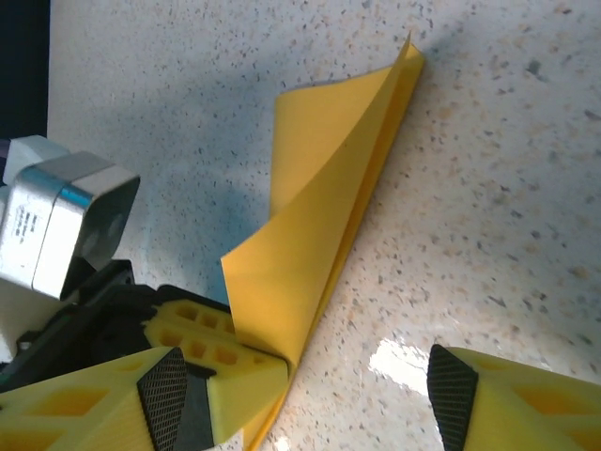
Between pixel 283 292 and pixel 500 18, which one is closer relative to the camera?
pixel 500 18

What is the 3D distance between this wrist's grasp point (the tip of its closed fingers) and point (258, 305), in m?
0.06

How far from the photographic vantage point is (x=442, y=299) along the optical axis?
0.12 meters

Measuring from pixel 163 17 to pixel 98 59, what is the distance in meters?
0.17

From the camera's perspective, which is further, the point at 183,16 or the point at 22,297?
the point at 183,16

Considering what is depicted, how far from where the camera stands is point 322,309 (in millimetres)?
161

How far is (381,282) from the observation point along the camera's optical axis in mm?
141

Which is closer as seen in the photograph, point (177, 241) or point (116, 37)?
point (177, 241)

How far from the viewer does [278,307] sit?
0.482 feet

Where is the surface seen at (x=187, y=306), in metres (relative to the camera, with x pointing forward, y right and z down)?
(0.170, -0.053, 0.036)

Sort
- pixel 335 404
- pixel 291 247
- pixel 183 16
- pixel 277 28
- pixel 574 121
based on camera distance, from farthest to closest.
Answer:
pixel 183 16 → pixel 277 28 → pixel 335 404 → pixel 291 247 → pixel 574 121

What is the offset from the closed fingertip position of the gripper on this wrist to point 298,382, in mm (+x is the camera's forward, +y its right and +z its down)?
(82, -3, 39)

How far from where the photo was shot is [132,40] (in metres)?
0.33

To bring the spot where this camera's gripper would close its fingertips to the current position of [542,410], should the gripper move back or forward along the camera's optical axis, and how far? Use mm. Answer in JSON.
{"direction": "back", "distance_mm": 24}

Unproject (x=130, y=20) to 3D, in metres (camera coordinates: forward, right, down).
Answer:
(0.329, -0.155, -0.189)

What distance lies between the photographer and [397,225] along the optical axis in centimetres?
13.6

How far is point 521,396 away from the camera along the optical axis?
0.07 meters

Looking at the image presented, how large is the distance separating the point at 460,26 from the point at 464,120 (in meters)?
0.03

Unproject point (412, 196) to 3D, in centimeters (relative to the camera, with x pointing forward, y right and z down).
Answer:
(13.1, 4.0, -1.2)

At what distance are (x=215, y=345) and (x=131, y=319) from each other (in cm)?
3.7

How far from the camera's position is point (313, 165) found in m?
0.16

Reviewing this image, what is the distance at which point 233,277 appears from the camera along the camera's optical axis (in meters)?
0.14

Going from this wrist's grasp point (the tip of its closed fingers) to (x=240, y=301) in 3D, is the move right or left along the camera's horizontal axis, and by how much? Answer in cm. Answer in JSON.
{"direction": "left", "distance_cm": 2.6}

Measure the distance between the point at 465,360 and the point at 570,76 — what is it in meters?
0.08

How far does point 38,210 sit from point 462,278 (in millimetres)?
138

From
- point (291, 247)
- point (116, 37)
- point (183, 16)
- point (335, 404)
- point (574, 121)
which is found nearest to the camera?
point (574, 121)
